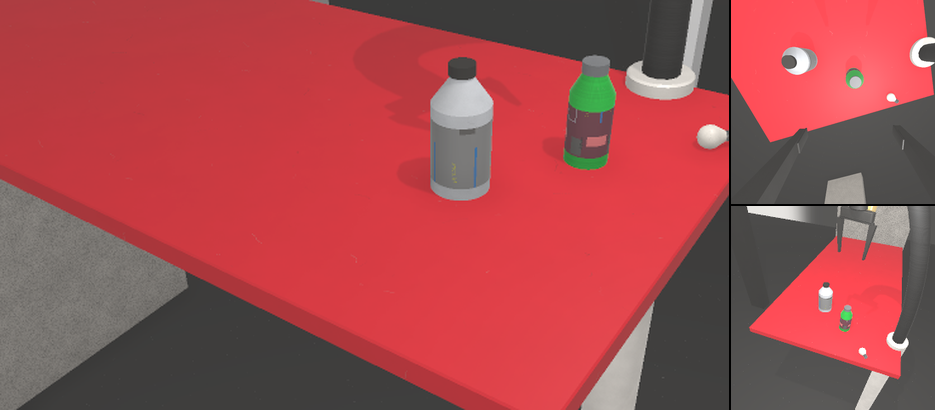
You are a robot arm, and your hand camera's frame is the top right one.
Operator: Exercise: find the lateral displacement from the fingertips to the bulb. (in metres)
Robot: 0.149 metres to the right
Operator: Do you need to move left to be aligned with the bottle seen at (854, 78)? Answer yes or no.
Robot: no
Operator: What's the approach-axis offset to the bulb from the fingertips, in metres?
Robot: ~0.321 metres
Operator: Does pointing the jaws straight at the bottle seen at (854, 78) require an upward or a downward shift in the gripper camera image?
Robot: up
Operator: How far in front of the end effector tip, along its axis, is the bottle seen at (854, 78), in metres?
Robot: ~0.223 metres
